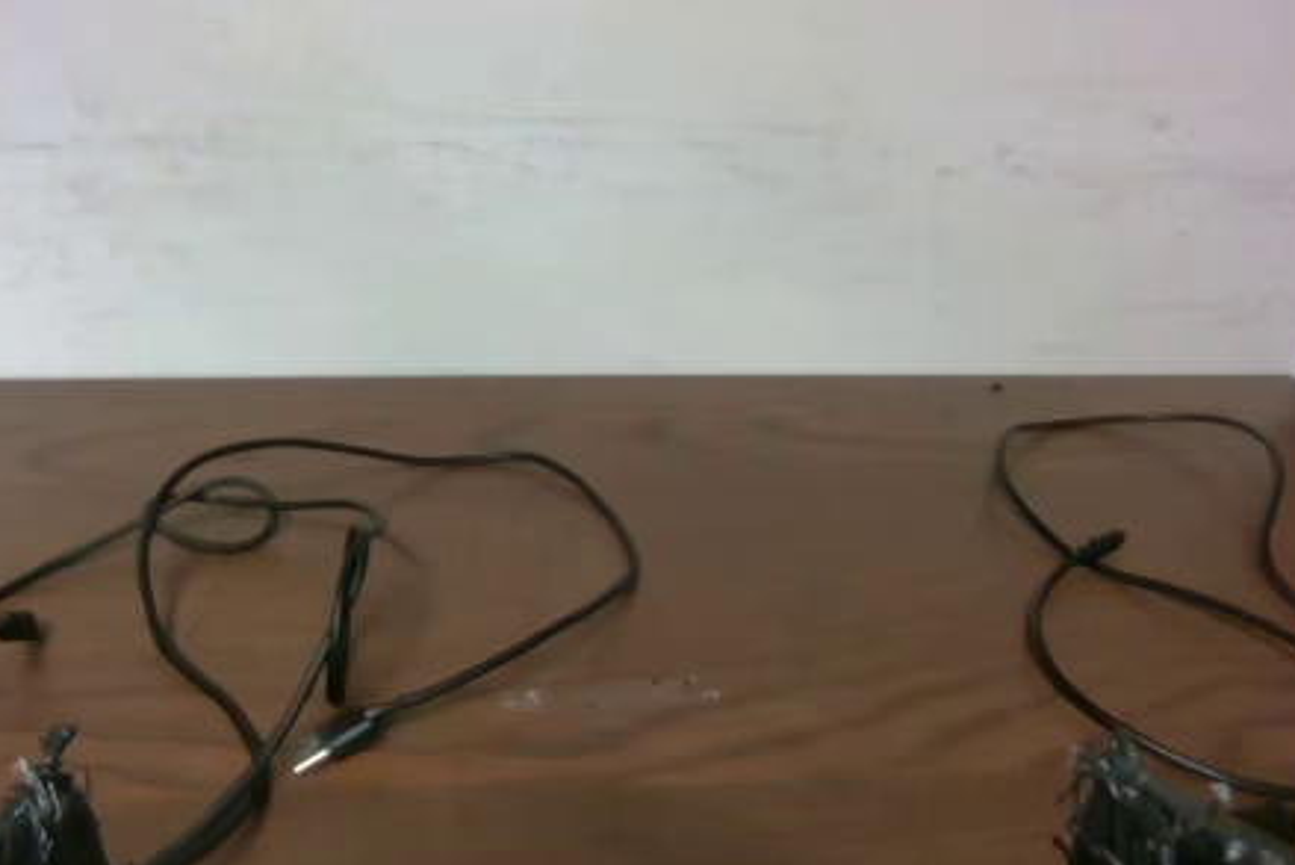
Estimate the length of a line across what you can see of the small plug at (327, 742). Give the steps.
Real size ≈ 2.9 cm
Opposite edges: (299, 757), (375, 718)
Apparent size = √((375 − 299)² + (757 − 718)²) = 85 px
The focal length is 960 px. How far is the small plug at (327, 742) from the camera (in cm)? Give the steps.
Distance from the camera = focal length × real size ÷ apparent size = 960 × 2.9 ÷ 85 = 32.8 cm
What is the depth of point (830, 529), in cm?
46.9
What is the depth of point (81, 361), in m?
0.596
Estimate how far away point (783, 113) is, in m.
0.550
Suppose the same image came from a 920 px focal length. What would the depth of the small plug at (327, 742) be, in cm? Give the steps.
Distance from the camera = focal length × real size ÷ apparent size = 920 × 2.9 ÷ 85 = 31.4 cm
